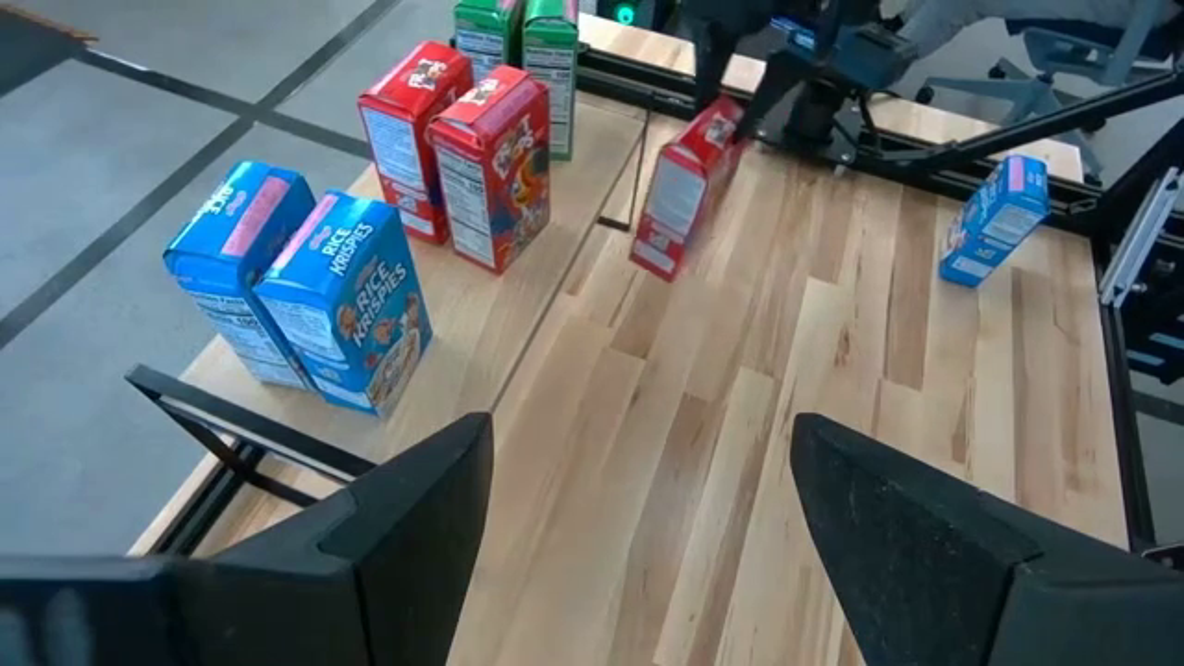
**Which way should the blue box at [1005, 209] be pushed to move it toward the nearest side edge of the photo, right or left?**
Right

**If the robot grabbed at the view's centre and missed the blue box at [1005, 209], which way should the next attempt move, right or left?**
Right

